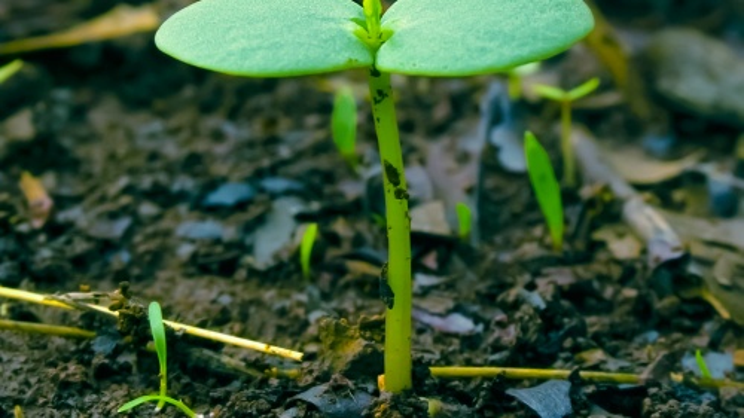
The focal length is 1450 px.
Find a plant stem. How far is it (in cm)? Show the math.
Position in the image: (393, 232)
Edges: (384, 75), (402, 390)
Size in the image = √((402 - 384)² + (390 - 75)²) = 316 px
Real size ≈ 4.9 cm
Depth = focal length × real size / size in the image = 1450 × 4.9 / 316 = 22.5 cm
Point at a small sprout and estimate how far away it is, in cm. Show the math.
Position in the image: (545, 188)
Edges: (528, 131), (561, 249)
Size in the image = √((561 - 528)² + (249 - 131)²) = 123 px
Real size ≈ 2.3 cm
Depth = focal length × real size / size in the image = 1450 × 2.3 / 123 = 27.1 cm
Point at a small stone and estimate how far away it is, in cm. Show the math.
Position in the image: (229, 195)
Edges: (203, 201), (255, 191)
Size in the image = √((255 - 203)² + (201 - 191)²) = 53 px
Real size ≈ 1.1 cm
Depth = focal length × real size / size in the image = 1450 × 1.1 / 53 = 30.1 cm
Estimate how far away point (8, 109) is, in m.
0.319
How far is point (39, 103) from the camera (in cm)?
32.3
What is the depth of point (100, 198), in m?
0.295
